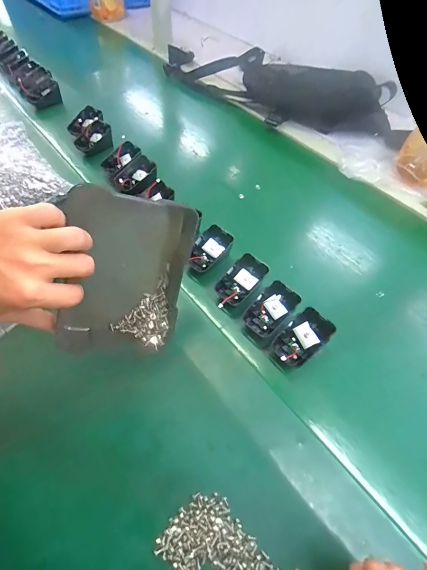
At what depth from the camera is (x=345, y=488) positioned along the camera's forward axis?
0.297 metres

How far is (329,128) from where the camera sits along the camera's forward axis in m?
0.637

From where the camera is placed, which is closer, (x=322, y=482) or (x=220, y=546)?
(x=220, y=546)

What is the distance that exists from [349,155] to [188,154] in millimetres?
558

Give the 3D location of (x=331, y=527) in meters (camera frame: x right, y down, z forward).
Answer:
(0.105, 0.215, 0.277)

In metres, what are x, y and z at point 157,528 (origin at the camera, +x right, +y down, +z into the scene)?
(-0.049, 0.214, 0.274)

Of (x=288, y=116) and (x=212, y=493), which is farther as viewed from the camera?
(x=288, y=116)

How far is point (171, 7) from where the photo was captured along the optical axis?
2.674ft

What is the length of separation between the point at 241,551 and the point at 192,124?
0.936m

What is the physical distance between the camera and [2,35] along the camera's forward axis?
2.570 feet

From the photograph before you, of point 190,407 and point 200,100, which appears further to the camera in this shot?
point 200,100

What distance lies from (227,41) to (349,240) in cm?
71.4

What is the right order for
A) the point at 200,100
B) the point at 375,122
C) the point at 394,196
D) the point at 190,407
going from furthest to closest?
the point at 200,100 → the point at 375,122 → the point at 394,196 → the point at 190,407

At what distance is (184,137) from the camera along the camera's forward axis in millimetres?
948

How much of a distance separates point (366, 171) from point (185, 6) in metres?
0.692

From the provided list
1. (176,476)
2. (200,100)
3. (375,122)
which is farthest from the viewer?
(200,100)

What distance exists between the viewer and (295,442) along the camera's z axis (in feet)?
1.030

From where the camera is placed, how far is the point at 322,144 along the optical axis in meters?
0.632

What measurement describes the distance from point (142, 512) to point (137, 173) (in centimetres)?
46.7

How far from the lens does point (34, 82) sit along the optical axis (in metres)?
0.685

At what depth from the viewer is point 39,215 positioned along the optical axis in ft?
0.809

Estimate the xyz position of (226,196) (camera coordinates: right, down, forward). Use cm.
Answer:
(4.5, -30.4, 108.0)

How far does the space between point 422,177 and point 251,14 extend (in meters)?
0.752
